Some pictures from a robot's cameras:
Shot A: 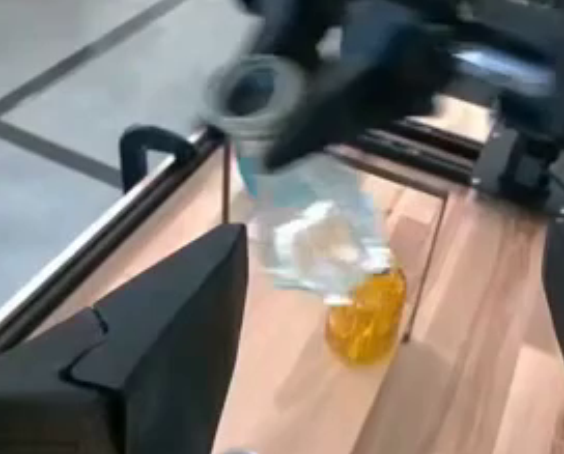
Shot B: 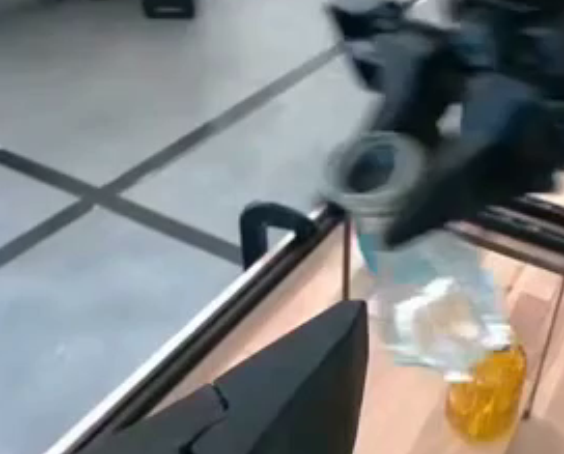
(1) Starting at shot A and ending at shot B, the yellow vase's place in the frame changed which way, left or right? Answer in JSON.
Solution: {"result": "right"}
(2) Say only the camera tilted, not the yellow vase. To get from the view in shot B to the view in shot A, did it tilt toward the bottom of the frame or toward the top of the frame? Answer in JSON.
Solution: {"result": "toward the bottom of the frame"}
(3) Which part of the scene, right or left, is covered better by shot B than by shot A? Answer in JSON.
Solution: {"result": "left"}
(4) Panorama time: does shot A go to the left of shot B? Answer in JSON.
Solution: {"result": "no"}
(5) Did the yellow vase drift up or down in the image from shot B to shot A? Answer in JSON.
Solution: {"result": "up"}
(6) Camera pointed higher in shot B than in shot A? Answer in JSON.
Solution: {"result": "yes"}
